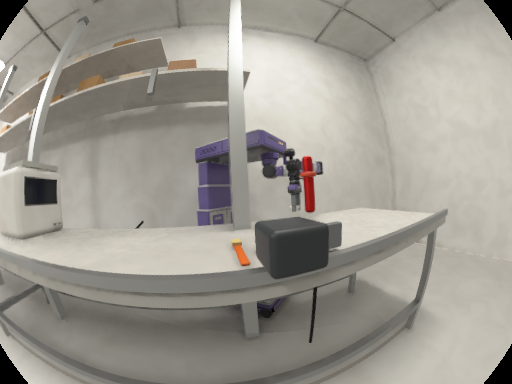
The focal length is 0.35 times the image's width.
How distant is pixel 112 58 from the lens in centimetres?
129.4

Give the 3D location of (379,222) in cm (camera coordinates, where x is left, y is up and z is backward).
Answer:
(-71.4, -17.6, -85.7)

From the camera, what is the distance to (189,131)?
78.50 inches

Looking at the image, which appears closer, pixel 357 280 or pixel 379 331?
pixel 379 331

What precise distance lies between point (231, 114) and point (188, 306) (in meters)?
1.02

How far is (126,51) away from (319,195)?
3.22 m

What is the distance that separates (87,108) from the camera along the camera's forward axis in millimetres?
1341

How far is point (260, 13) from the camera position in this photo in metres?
1.86

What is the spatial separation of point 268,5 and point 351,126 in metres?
2.43

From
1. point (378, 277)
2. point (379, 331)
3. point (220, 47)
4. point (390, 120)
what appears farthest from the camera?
point (390, 120)

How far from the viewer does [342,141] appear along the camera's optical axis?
2.50 metres

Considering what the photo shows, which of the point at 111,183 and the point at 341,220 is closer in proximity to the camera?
the point at 341,220

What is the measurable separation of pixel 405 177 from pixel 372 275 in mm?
2031

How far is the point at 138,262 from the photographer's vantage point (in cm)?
49.7

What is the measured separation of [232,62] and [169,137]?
128.5 centimetres

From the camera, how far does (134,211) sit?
182.4 cm

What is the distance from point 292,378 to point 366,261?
61.4cm

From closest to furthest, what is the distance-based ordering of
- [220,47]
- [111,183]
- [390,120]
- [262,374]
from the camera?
[262,374], [111,183], [220,47], [390,120]

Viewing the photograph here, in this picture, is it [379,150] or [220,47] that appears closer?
[220,47]

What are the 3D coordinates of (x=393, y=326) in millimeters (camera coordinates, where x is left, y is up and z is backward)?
(-808, -790, -615)

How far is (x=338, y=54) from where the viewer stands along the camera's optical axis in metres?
2.60

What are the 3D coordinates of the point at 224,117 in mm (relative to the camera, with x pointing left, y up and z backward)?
(395, 934, -2094)

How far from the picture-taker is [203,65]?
2.02 metres
